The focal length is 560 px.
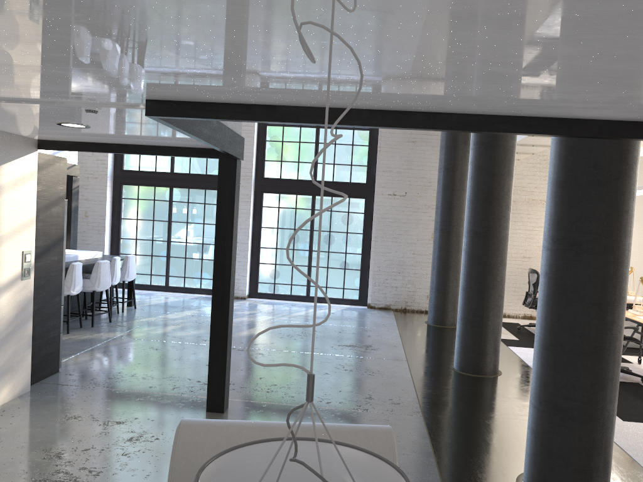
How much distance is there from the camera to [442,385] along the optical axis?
239 inches

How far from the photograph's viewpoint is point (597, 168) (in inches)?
133

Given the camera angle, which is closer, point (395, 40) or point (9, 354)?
point (395, 40)

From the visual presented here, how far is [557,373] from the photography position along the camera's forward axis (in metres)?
3.52

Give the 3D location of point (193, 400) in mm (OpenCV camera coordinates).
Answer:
(-1180, 1384, 5116)

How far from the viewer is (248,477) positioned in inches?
38.6

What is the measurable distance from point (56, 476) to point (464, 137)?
797 centimetres

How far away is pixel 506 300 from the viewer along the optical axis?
430 inches

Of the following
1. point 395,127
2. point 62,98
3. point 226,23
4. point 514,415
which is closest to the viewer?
point 226,23

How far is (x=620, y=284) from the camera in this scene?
3439 mm

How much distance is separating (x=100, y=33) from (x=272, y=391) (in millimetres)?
4272

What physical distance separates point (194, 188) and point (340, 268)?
345 cm

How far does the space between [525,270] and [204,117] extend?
9.33 metres

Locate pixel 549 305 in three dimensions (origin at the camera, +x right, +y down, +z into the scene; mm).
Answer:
(1466, 359, 3586)

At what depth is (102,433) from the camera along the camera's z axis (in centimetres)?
424

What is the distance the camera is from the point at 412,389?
5859mm

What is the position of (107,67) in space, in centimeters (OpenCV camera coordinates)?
(-86, -73, 223)

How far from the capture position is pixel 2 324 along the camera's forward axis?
4645 millimetres

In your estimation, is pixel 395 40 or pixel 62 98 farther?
pixel 62 98

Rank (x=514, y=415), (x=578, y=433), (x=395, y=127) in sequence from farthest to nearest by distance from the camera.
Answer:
(x=514, y=415) → (x=578, y=433) → (x=395, y=127)

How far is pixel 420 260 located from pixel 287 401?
20.8ft

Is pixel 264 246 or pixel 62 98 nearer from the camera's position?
pixel 62 98

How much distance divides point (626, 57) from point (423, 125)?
110cm
